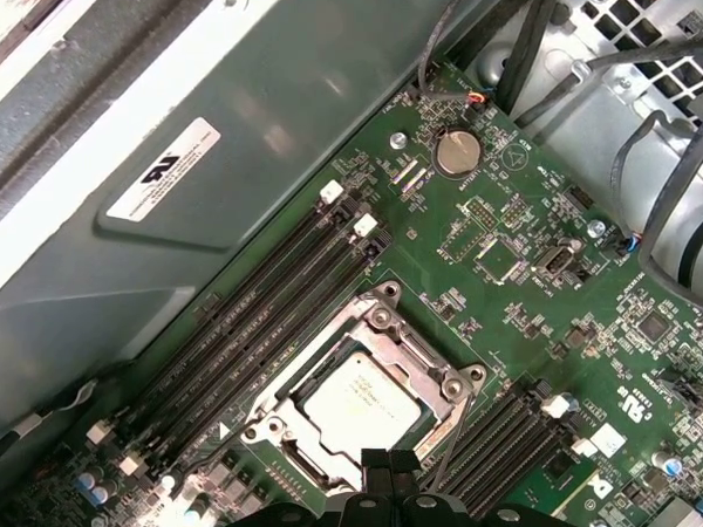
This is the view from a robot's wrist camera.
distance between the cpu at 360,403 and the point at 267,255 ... 0.080m
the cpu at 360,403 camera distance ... 0.208m
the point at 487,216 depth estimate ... 0.216m
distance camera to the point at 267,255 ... 0.215m
